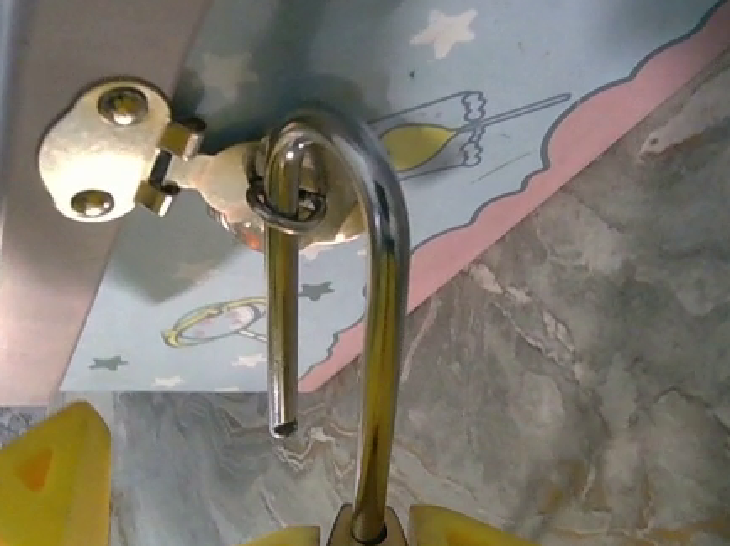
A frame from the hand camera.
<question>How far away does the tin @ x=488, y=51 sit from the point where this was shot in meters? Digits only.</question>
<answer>0.070</answer>
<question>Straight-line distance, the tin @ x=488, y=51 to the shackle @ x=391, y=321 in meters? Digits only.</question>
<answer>0.030</answer>
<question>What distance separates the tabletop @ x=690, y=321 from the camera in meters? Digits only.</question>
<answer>0.081</answer>
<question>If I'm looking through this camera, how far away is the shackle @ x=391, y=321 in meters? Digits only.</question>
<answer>0.066</answer>
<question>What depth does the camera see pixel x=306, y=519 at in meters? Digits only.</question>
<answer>0.158</answer>
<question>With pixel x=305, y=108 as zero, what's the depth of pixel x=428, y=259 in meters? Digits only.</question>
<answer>0.046</answer>
